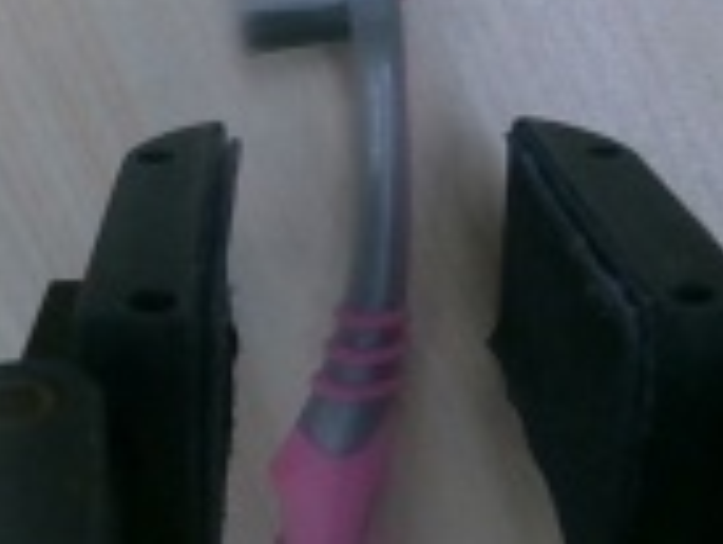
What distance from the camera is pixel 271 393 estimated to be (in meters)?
0.127

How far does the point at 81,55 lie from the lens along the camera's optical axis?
0.404ft

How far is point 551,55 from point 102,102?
4.9 cm

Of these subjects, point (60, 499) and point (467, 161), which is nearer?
point (60, 499)

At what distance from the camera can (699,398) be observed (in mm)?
76

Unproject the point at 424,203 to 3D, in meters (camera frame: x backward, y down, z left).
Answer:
(-0.125, -0.008, -0.007)

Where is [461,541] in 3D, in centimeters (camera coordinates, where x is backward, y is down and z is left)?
(-12.9, 2.9, -1.0)

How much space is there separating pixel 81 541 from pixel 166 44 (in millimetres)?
76

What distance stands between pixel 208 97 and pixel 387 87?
20mm

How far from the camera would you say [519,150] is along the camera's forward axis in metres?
0.096

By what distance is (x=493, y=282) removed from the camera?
12.6cm

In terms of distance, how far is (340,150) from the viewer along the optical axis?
0.124 meters

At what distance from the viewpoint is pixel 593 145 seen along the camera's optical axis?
94mm

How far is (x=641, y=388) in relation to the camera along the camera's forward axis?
75 millimetres

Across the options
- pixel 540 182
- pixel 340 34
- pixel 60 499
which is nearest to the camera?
pixel 60 499

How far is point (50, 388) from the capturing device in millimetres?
70

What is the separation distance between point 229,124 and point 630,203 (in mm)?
53

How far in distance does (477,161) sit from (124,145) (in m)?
0.039

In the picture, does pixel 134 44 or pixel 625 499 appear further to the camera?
pixel 134 44

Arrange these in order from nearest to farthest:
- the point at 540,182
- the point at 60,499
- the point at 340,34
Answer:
the point at 60,499, the point at 540,182, the point at 340,34

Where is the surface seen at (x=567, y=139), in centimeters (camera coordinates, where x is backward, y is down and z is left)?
(-9.5, -1.1, -1.7)

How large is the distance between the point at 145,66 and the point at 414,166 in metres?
0.031
